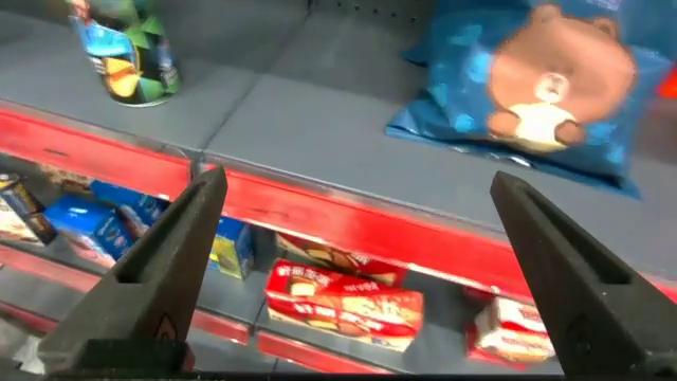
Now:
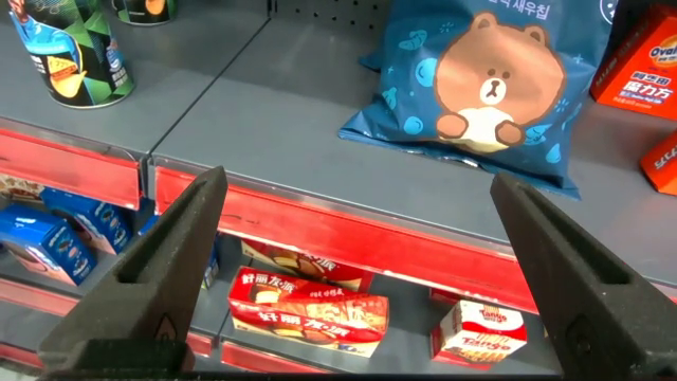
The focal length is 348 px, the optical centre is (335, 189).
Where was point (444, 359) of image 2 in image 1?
[481, 357]
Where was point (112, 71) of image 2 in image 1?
[164, 70]
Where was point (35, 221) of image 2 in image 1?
[87, 211]
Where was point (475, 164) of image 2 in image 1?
[527, 163]
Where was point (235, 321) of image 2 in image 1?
[270, 311]
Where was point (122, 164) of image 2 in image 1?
[173, 161]
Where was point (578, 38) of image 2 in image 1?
[653, 30]
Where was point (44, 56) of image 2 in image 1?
[104, 58]
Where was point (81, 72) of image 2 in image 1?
[138, 72]
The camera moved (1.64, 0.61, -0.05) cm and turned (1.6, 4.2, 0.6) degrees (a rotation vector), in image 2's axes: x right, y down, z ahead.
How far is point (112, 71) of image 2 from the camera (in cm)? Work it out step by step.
In image 1: (164, 70)
Lens distortion: small
Without the rotation = (164, 70) rotated by (-1.6, -4.2, -0.6) degrees = (132, 78)
Parallax in x = 132 - 112 = 20 px
Pixels from centre = 132 - 335 = -203 px
Depth = (focal length * move right - pixels from centre * move ahead) / parallax = (348 * 1.64 - (-203) * (-0.05)) / 20 = (570.72 - 10.15) / 20 = 560.57 / 20 = 28.0 cm
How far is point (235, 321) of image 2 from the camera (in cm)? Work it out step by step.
In image 1: (270, 311)
Lens distortion: small
Without the rotation = (270, 311) rotated by (-1.6, -4.2, -0.6) degrees = (244, 325)
Parallax in x = 244 - 235 = 9 px, too small to triangulate
Depth by eye: about 55.8 cm
